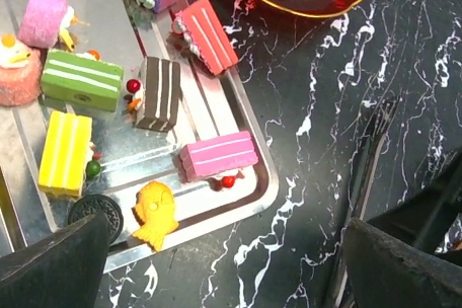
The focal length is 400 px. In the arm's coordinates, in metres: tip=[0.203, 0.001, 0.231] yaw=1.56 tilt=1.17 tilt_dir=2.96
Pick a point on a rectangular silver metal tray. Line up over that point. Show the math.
Rectangular silver metal tray: at (256, 172)
Going straight down, the gripper lands at: (138, 258)
Error right in the image ≈ 0.116 m
Error up in the image ≈ 0.090 m
Image right, in the arm's axes = (cos(yaw), sin(yaw)) = (cos(1.56), sin(1.56)) = (0.011, 1.000)
Image up, in the arm's axes = (-sin(yaw), cos(yaw)) = (-1.000, 0.011)
Move = error right × image right + error up × image up = 0.116 × (0.011, 1.000) + 0.090 × (-1.000, 0.011) = (-0.089, 0.117) m
Target = tip + move = (0.203, 0.001) + (-0.089, 0.117) = (0.114, 0.118) m
Length of the move = √((-0.089)² + 0.117²) = 0.147 m
Lined up before moving (within 0.02 m)? 0.147 ≥ 0.02, so no
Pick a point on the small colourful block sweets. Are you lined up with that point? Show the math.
Small colourful block sweets: at (81, 79)
Going straight down, the gripper lands at: (138, 258)
Error right in the image ≈ -0.061 m
Error up in the image ≈ 0.148 m
Image right, in the arm's axes = (cos(yaw), sin(yaw)) = (cos(1.56), sin(1.56)) = (0.011, 1.000)
Image up, in the arm's axes = (-sin(yaw), cos(yaw)) = (-1.000, 0.011)
Move = error right × image right + error up × image up = -0.061 × (0.011, 1.000) + 0.148 × (-1.000, 0.011) = (-0.149, -0.059) m
Target = tip + move = (0.203, 0.001) + (-0.149, -0.059) = (0.054, -0.058) m
Length of the move = √((-0.149)² + (-0.059)²) = 0.160 m
Lined up (within 0.02 m)? 0.160 ≥ 0.02, so no
